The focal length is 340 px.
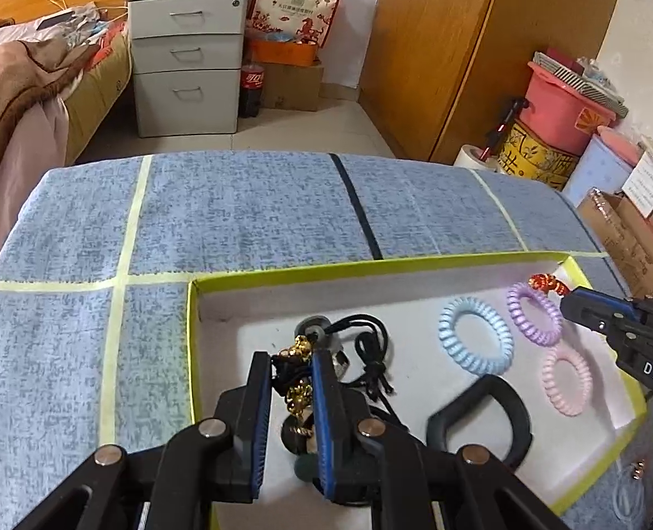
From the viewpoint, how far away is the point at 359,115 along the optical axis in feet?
5.088

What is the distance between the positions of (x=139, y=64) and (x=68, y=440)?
1.189m

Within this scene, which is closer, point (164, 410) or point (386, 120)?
point (164, 410)

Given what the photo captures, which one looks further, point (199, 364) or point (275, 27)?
point (275, 27)

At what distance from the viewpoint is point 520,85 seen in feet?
2.780

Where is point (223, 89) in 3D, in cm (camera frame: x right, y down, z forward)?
(-34.9, -62.8, 106.3)

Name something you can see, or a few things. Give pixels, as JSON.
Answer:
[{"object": "black-and-gold bracelet", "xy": [298, 372]}, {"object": "black hair ties", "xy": [367, 353]}]

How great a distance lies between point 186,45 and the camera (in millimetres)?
880

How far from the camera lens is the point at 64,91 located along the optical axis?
0.548 metres

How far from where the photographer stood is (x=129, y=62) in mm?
847

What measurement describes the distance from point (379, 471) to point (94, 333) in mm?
150

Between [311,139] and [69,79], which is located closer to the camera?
[69,79]

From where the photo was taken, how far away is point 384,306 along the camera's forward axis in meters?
0.192

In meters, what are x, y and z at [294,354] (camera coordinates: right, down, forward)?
(-0.012, 0.033, 0.123)

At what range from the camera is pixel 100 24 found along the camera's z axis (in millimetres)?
817

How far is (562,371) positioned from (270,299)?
0.204 metres

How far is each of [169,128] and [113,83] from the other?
33.8 cm

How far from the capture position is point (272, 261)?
19.8 centimetres
